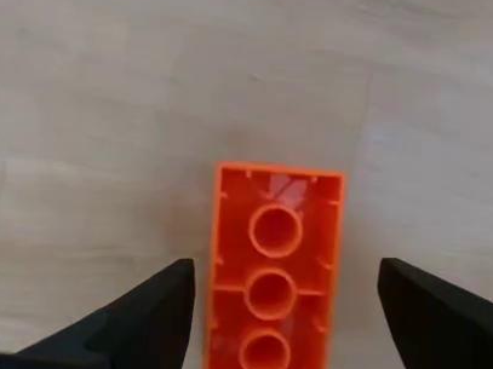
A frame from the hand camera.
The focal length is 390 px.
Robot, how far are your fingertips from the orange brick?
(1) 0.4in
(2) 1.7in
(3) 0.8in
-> 3
